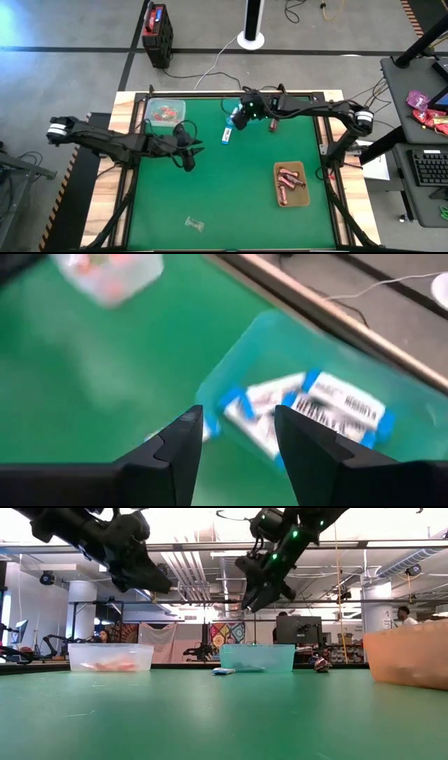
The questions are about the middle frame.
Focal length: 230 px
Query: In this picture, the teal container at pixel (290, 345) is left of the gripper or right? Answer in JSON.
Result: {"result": "right"}
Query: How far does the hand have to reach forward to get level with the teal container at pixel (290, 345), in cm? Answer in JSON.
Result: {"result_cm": 15.8}
